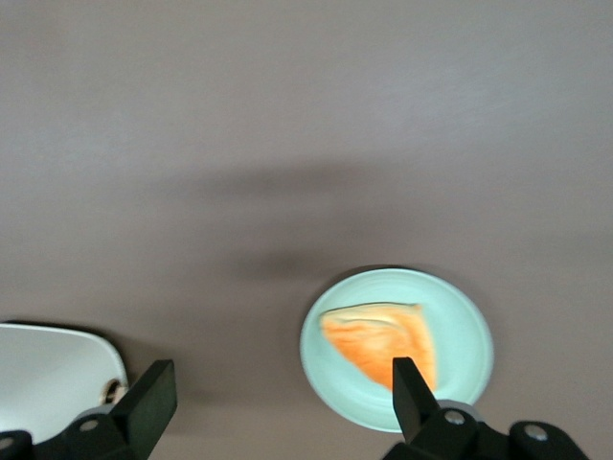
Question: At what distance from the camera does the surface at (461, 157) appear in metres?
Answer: ~0.363 m.

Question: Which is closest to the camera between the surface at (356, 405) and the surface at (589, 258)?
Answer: The surface at (589, 258).

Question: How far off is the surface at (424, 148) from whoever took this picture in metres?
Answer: ~0.366 m.

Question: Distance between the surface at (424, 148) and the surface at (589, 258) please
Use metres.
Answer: ~0.198 m.

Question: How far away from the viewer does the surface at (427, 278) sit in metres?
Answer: ~0.385 m.

